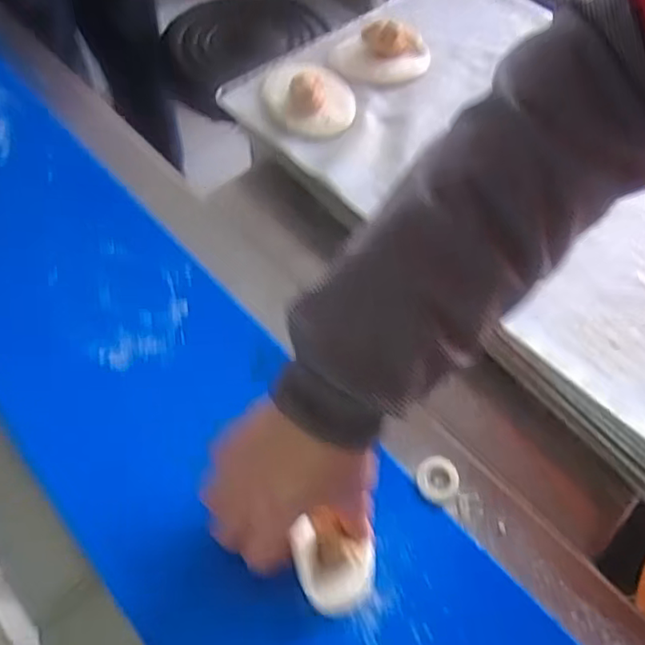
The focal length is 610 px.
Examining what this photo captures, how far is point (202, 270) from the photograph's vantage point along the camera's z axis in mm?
552

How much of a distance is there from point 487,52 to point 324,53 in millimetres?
188

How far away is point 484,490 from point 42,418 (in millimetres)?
338

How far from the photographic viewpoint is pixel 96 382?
0.498m

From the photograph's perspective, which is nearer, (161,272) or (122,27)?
(161,272)

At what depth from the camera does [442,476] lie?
463mm

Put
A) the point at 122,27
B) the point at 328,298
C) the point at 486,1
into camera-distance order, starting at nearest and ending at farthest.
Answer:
the point at 328,298 < the point at 486,1 < the point at 122,27

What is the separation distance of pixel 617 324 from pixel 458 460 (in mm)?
178

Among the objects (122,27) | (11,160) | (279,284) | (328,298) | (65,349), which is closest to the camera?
(328,298)

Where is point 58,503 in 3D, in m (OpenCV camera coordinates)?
(-0.188, 0.127, 0.454)

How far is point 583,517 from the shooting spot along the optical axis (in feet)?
1.671

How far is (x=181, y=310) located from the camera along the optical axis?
531mm

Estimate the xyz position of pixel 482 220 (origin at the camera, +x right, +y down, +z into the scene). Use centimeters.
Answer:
(8.3, -5.3, 30.7)

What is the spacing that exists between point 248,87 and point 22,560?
0.477 meters

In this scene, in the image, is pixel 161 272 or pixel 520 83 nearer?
pixel 520 83

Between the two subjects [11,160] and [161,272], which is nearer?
[161,272]

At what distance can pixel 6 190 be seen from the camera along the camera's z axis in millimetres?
596

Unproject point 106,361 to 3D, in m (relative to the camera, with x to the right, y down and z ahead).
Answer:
(-0.176, 0.030, 0.508)

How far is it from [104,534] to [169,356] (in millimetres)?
140

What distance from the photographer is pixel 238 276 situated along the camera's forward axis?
0.560 m

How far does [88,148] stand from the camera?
61.6cm

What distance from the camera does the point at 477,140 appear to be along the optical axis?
314 millimetres

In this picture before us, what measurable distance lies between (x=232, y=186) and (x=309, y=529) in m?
0.405
